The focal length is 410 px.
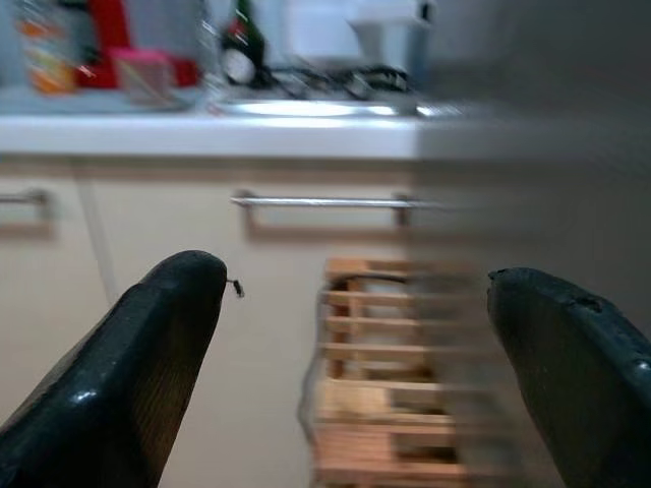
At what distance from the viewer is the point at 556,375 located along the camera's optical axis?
7.7cm

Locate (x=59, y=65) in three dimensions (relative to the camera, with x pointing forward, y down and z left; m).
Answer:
(0.604, -0.261, 0.403)

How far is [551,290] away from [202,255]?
7.5 centimetres

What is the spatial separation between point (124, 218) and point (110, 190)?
36mm

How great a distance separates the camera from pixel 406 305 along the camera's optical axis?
0.457 metres

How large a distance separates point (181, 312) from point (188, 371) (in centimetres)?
1.4

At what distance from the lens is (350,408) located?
0.304 metres

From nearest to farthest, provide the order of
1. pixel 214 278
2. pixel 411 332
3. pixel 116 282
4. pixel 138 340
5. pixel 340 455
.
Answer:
1. pixel 138 340
2. pixel 214 278
3. pixel 340 455
4. pixel 411 332
5. pixel 116 282

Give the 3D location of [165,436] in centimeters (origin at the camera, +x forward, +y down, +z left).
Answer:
(7.2, 3.5, 2.9)

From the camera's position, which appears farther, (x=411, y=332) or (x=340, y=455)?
(x=411, y=332)

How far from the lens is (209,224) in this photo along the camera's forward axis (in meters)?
0.493

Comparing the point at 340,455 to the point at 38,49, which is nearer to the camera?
the point at 340,455

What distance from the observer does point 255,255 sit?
0.507 meters

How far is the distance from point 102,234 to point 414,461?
0.444 metres

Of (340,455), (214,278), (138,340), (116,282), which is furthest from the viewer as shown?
(116,282)

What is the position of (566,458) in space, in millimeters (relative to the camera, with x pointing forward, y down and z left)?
(74, 40, -43)

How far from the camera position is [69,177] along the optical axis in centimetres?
47.7

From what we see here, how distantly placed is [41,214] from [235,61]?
1.598 feet

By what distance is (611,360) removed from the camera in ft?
0.208

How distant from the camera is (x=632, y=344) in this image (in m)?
0.064

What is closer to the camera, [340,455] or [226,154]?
[340,455]

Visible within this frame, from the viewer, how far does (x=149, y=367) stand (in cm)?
6.3

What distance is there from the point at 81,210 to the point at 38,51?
0.295 metres
